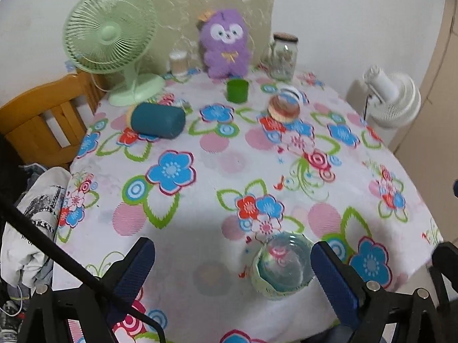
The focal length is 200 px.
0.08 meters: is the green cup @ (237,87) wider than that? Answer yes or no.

No.

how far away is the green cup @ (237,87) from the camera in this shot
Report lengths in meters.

0.421

